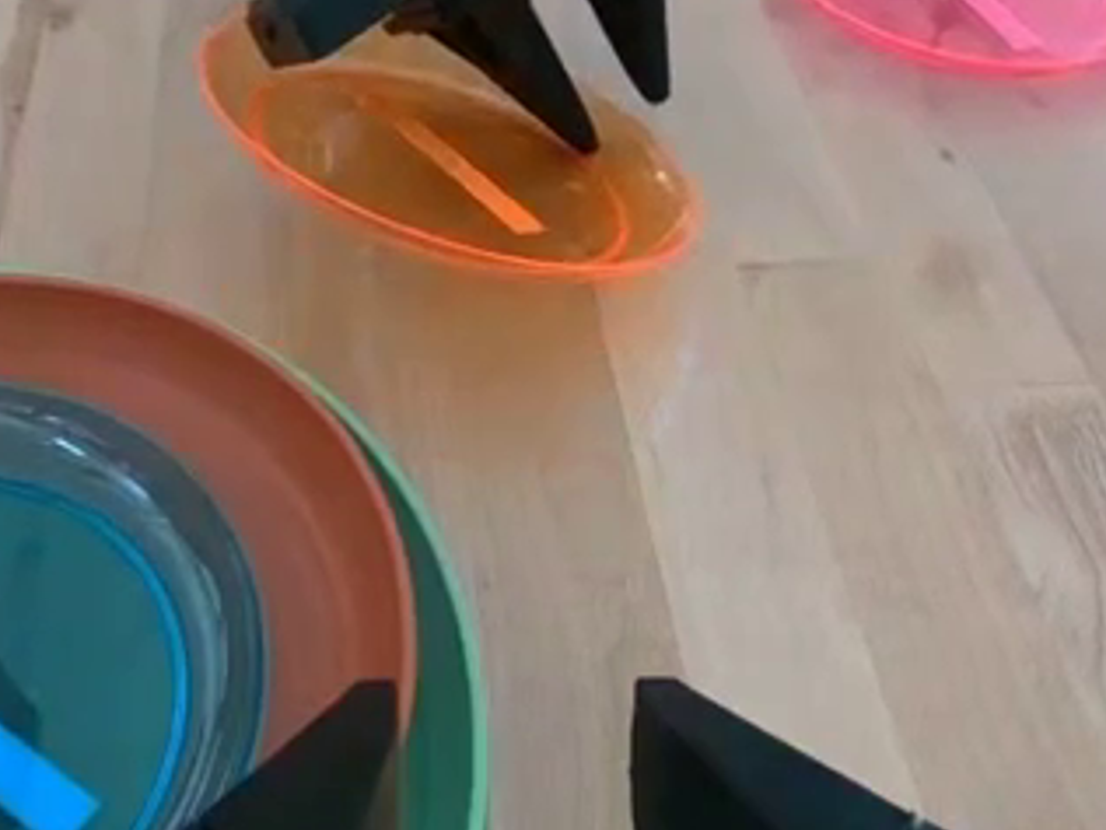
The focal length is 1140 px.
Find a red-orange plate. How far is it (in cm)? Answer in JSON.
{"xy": [89, 344], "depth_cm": 26.3}
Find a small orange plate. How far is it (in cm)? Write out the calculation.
Location: (376, 131)
Endpoints: (201, 68), (687, 236)
Size in the image = sqrt((687 - 201)**2 + (236 - 68)**2) = 514 px
Real size ~ 16.4 cm
Distance = focal length * real size / size in the image = 1140 * 16.4 / 514 = 36.4 cm
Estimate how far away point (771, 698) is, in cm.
26.9
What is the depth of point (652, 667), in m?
0.274
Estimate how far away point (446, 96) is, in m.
0.391
